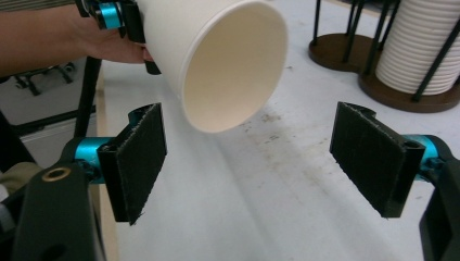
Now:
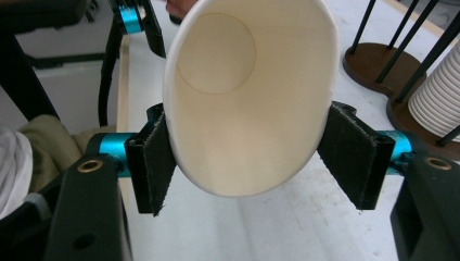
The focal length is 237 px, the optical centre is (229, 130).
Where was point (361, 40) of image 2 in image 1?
[320, 34]
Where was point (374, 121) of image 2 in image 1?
[349, 95]
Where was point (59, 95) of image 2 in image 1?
[42, 156]
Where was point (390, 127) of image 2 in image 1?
[365, 98]
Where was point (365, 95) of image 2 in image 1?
[335, 76]
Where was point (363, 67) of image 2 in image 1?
[328, 54]
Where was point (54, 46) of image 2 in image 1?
[34, 110]
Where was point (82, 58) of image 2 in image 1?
[64, 116]
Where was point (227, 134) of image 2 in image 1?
[198, 103]
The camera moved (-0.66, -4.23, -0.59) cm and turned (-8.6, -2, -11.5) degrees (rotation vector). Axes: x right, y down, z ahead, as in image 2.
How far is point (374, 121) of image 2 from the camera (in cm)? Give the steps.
Same point in image 1: (349, 95)
Lens distortion: small
Without the rotation = (349, 95) rotated by (8.6, 2, 11.5) degrees = (371, 84)
Disparity in y = 84 − 121 = -37 px
Pixels from centre = 84 − 130 = -46 px
Depth = (focal length × move down − pixels from centre × move ahead) / disparity = (237 × (-4.23) − (-46) × (-0.59)) / (-37) = (-1002.51 − 27.14) / (-37) = -1029.65 / (-37) = 27.8 cm
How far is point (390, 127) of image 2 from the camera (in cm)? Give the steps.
Same point in image 1: (365, 98)
Lens distortion: small
Without the rotation = (365, 98) rotated by (8.6, 2, 11.5) degrees = (387, 90)
Disparity in y = 90 − 127 = -37 px
Pixels from centre = 90 − 130 = -40 px
Depth = (focal length × move down − pixels from centre × move ahead) / disparity = (237 × (-4.23) − (-40) × (-0.59)) / (-37) = (-1002.51 − 23.6) / (-37) = -1026.11 / (-37) = 27.7 cm
